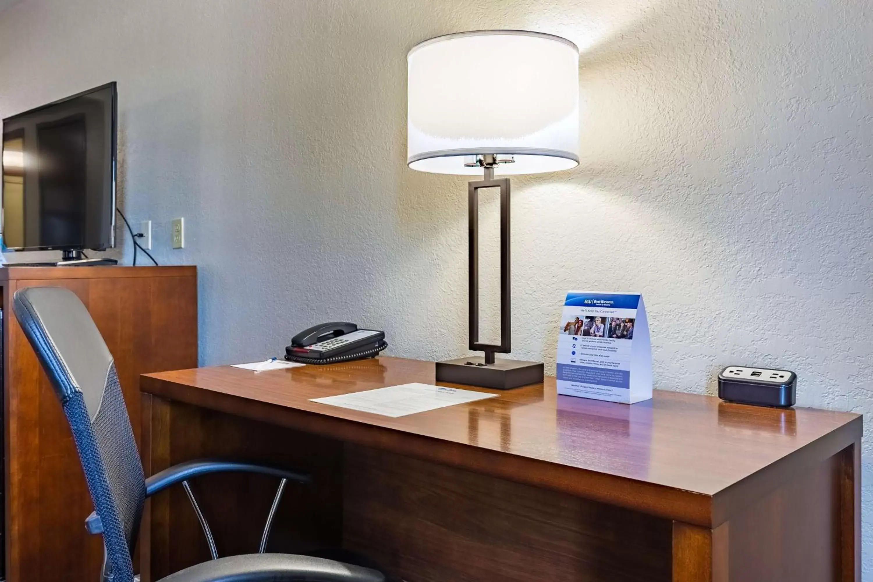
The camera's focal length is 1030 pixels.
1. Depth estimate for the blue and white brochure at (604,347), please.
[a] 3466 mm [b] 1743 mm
b
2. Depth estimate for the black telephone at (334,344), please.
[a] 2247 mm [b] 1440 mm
a
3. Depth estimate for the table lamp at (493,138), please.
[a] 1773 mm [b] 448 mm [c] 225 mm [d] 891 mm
a
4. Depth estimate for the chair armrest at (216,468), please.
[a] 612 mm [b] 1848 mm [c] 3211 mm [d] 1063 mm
b
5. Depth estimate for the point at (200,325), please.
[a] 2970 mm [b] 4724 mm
a
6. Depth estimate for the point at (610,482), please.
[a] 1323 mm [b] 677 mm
a
